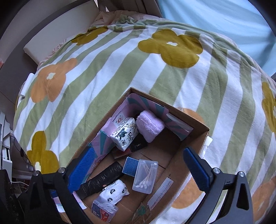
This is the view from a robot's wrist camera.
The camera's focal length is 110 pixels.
deeper object, point (208, 69) vs the lilac towel at (150, 126): point (208, 69)
deeper object, point (220, 165) vs the striped blanket at (112, 60): the striped blanket at (112, 60)
deeper object, point (154, 172) vs point (74, 168): point (154, 172)
deeper object, point (85, 168) vs point (59, 114): point (59, 114)
point (125, 168) camera range: 19.2 cm
Euclidean the striped blanket at (112, 60)–the lilac towel at (150, 126): 28.5 cm
point (125, 168)–point (85, 168) distance: 12.2 cm
